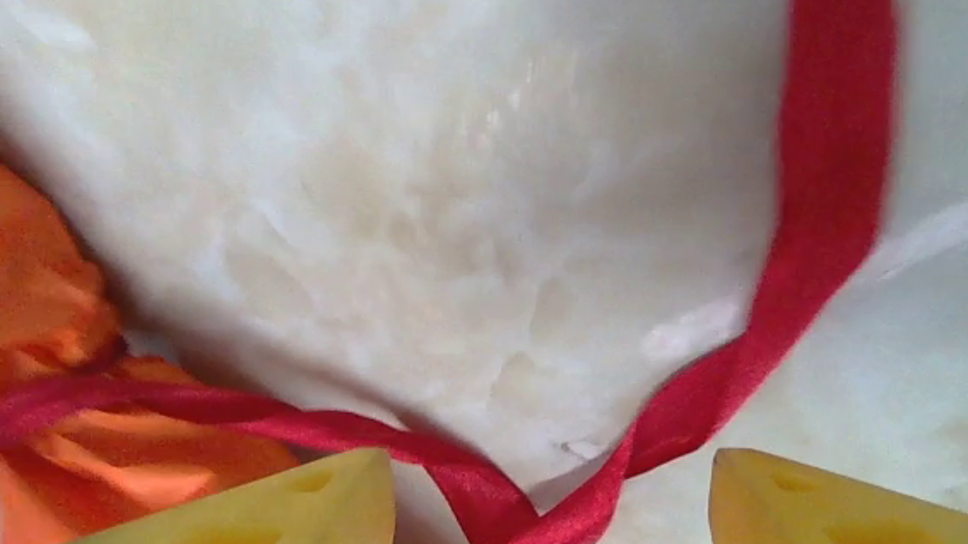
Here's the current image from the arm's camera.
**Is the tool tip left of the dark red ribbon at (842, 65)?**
yes

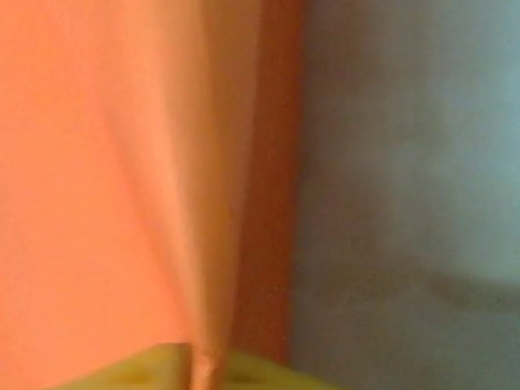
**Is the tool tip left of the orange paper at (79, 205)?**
no

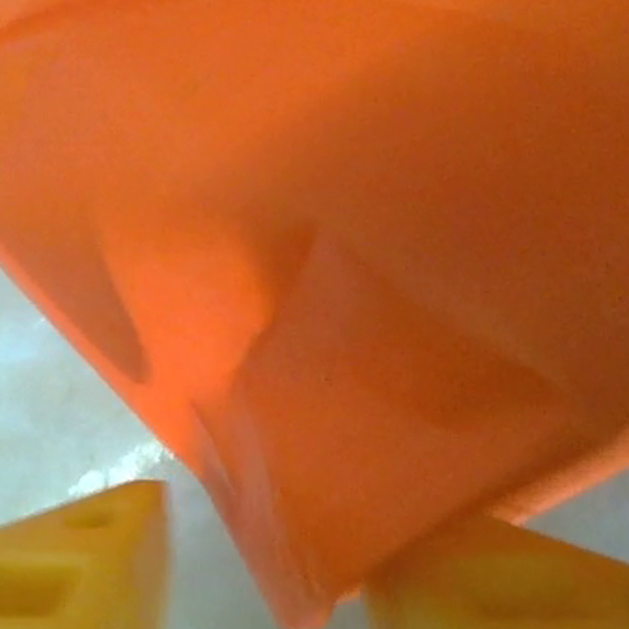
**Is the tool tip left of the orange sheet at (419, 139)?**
yes

